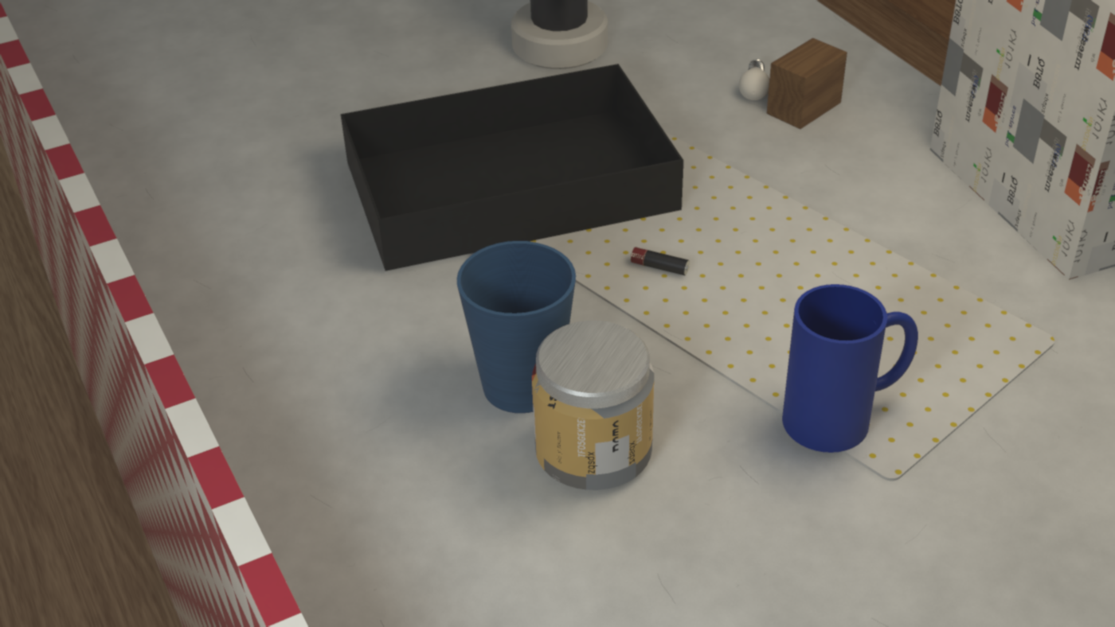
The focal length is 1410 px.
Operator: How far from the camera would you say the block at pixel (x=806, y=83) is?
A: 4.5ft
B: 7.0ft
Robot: A
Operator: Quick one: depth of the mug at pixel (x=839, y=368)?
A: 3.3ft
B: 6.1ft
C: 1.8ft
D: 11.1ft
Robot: A
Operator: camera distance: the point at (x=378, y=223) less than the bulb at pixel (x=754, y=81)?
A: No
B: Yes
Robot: B
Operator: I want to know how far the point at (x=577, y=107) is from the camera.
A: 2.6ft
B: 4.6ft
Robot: B
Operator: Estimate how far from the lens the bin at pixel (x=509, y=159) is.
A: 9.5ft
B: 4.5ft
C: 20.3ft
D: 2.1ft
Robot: B
